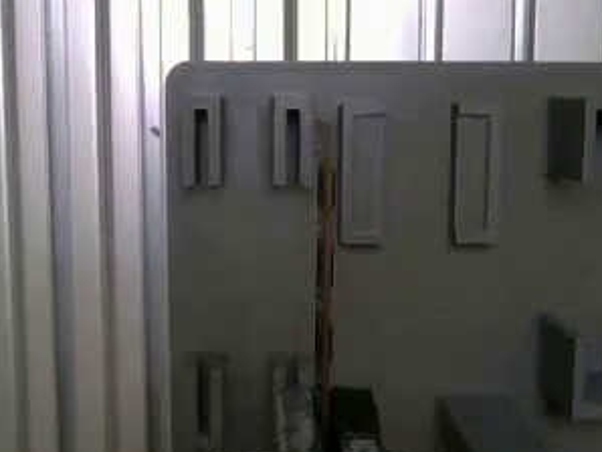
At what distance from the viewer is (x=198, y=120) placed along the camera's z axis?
316 millimetres

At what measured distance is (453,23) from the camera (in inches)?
13.28

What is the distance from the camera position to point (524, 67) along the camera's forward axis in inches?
13.16

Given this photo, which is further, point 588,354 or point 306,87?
point 588,354

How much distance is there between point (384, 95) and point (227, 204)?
0.261 ft

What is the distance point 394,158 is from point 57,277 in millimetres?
154

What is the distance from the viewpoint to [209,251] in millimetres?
338

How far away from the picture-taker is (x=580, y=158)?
307mm

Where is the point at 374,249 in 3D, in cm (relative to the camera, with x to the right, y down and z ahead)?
(3.1, 1.0, 34.2)

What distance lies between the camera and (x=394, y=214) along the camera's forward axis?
34.0 centimetres

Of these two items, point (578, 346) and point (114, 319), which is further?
point (114, 319)

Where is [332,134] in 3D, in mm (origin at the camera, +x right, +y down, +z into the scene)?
(13, -38, 331)

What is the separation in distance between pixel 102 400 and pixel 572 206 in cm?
22.1

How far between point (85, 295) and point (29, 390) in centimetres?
5.0

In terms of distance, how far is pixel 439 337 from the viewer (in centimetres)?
35.0

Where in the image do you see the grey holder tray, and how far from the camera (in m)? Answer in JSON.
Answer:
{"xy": [419, 309], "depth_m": 0.347}

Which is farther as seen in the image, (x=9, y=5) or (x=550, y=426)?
(x=550, y=426)

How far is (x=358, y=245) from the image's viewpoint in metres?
0.341
